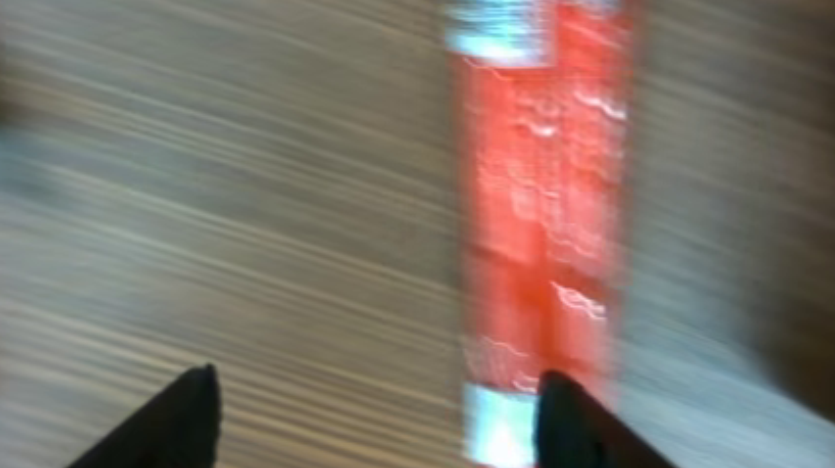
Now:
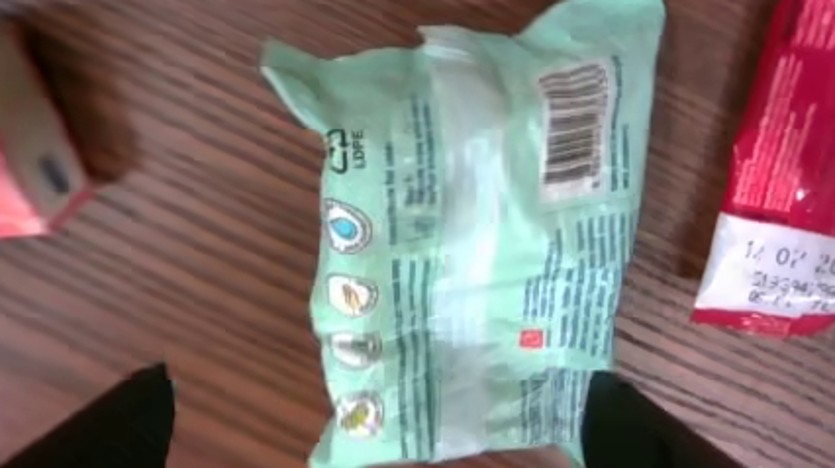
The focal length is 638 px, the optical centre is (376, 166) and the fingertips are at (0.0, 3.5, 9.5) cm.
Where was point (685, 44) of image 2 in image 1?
[398, 239]
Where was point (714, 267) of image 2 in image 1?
[476, 431]
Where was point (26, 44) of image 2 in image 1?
out of view
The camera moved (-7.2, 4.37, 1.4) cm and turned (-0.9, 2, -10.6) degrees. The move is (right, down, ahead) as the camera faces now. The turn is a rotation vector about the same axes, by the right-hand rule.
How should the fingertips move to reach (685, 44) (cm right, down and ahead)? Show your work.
Same point in image 1: (398, 239)
Lens distortion: small
Without the rotation = (398, 239) rotated by (0.9, -2, 10.6) degrees = (363, 230)
Parallax in x = 363 - 685 = -322 px
Pixels from centre = 363 - 376 = -13 px
Depth = (focal length * move right - pixels from centre * move ahead) / parallax = (638 * (-7.2) - (-13) * 1.4) / (-322) = (-4593.6 - (-18.2)) / (-322) = -4575.4 / (-322) = 14.2 cm
Right of the camera = (x - centre x) * depth / focal length = (685 - 376) * 14.2 / 638 = 6.9 cm
Down from the camera = (y - centre y) * depth / focal length = (44 - 166) * 14.2 / 638 = -2.7 cm
From the fingertips = (right, down, depth) - fingertips = (6.9, -2.7, 14.2) - (0.0, 3.5, 9.5) = (6.9, -6.2, 4.7) cm
Between the fingers? no
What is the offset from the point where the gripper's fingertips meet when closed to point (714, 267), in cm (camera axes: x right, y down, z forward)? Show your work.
Same point in image 1: (476, 431)
Lens distortion: small
Without the rotation = (476, 431) rotated by (0.9, -2, 10.6) degrees = (404, 430)
Parallax in x = 404 - 714 = -310 px
Pixels from centre = 404 - 376 = 28 px
Depth = (focal length * move right - pixels from centre * move ahead) / parallax = (638 * (-7.2) - 28 * 1.4) / (-310) = (-4593.6 - 39.2) / (-310) = -4632.8 / (-310) = 14.9 cm
Right of the camera = (x - centre x) * depth / focal length = (714 - 376) * 14.9 / 638 = 7.9 cm
Down from the camera = (y - centre y) * depth / focal length = (267 - 166) * 14.9 / 638 = 2.4 cm
From the fingertips = (right, down, depth) - fingertips = (7.9, 2.4, 14.9) - (0.0, 3.5, 9.5) = (7.9, -1.1, 5.4) cm
Between the fingers? no
